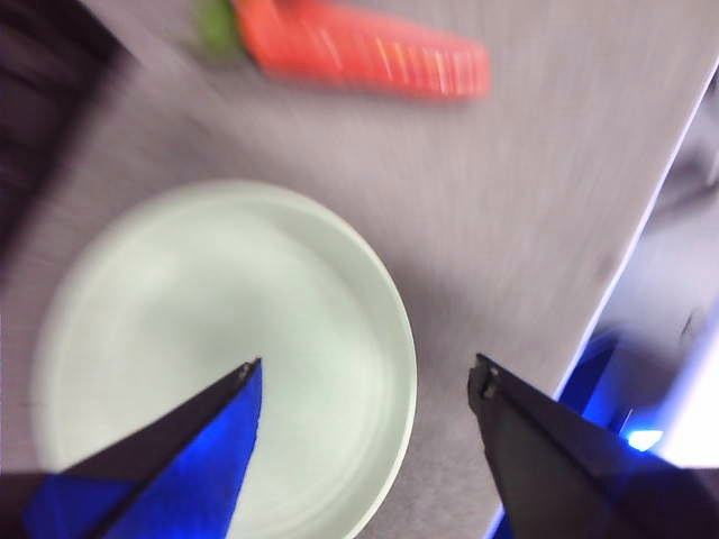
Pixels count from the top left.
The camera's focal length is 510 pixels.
which direction should the robot hand go, and how much, to face the carrot at (360, 51) straight on
Roughly 0.2 inches to the left and 3.4 inches up.

Looking at the image, how far left or right of the fingertips is the plate at (212, 337)?
3.4 inches to the left, more or less.

Robot self-check: advance 10 inches in gripper direction; still short of the carrot at (360, 51)? Reply YES or NO.
NO

